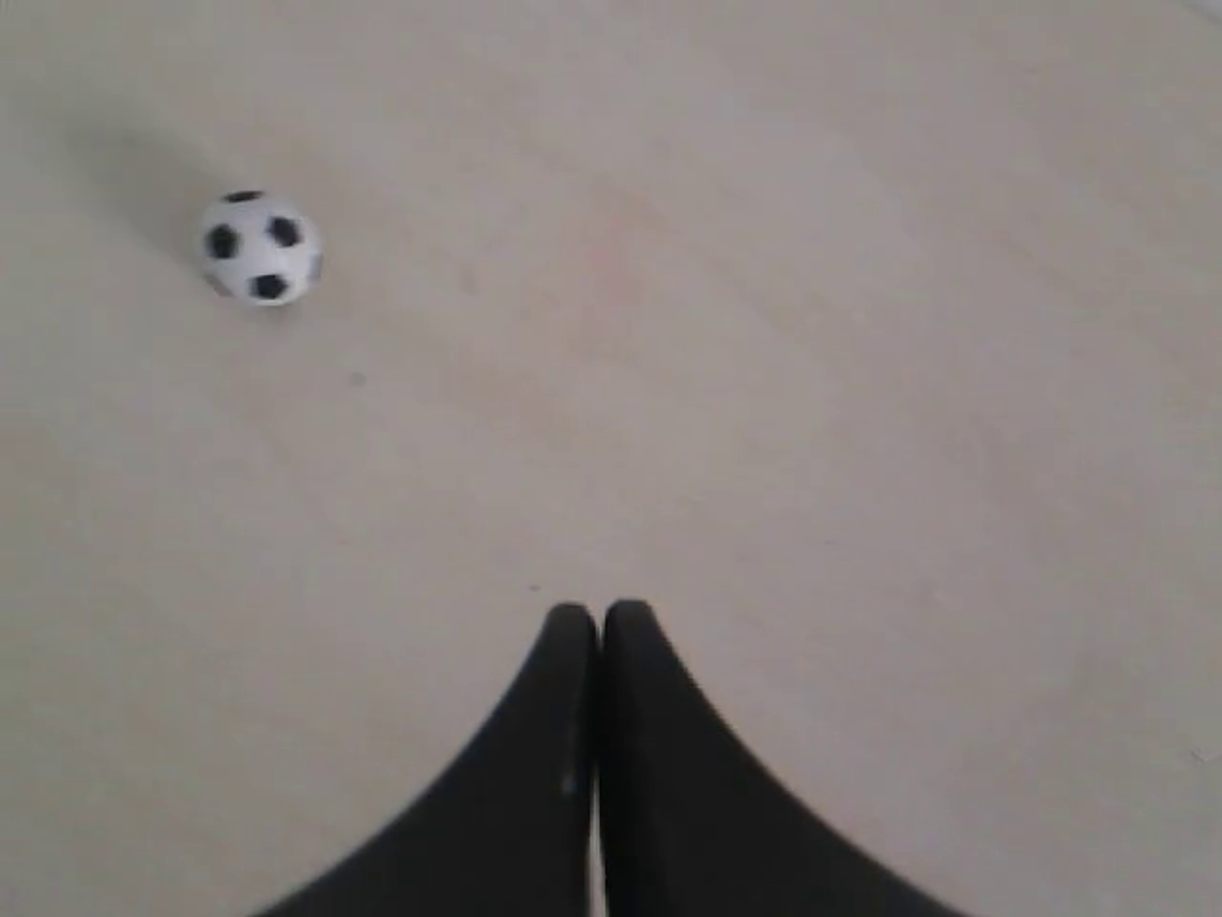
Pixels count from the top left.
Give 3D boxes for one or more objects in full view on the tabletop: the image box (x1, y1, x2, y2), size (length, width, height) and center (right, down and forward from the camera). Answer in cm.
- black and white ball: [199, 191, 323, 308]; [3.3, 3.0, 3.5]; [-10.7, -6.1, 29.4] cm

